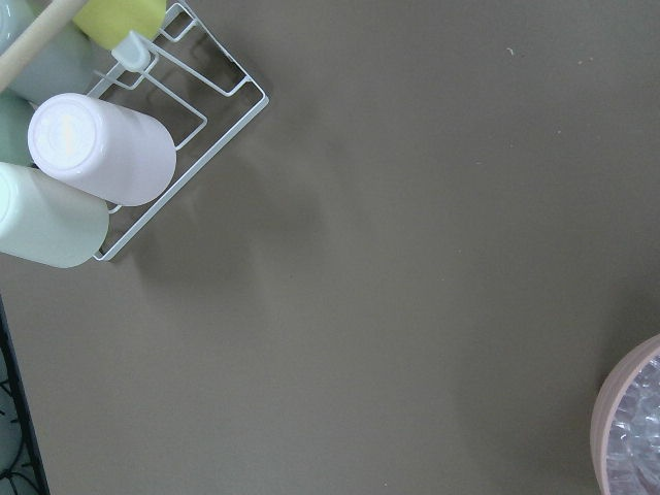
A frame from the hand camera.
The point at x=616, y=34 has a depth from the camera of 42.0 cm.
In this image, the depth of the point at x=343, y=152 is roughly 44.7 cm.
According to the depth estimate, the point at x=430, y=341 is 43.2 cm from the camera.
